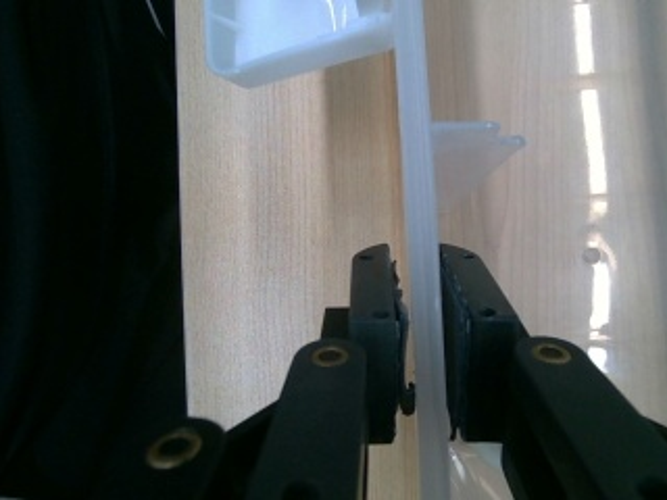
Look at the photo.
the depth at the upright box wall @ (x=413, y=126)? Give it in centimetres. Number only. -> 6.7
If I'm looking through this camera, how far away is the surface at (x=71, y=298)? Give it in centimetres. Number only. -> 19.7
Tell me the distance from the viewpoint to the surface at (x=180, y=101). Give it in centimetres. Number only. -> 18.5
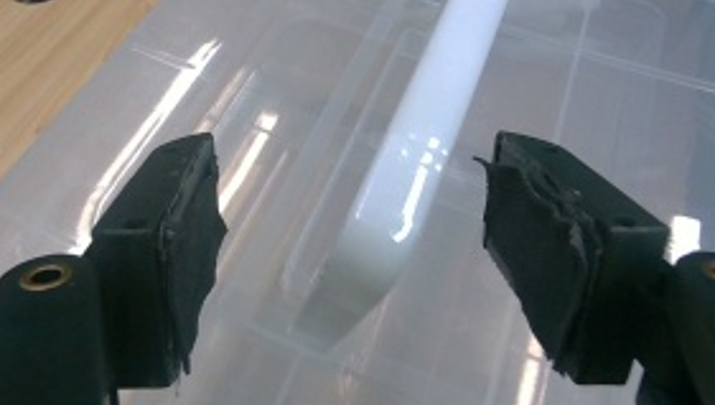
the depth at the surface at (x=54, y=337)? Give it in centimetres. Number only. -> 6.0
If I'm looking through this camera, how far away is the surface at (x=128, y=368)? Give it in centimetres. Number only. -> 8.2
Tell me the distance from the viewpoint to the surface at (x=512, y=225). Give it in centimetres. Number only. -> 10.4
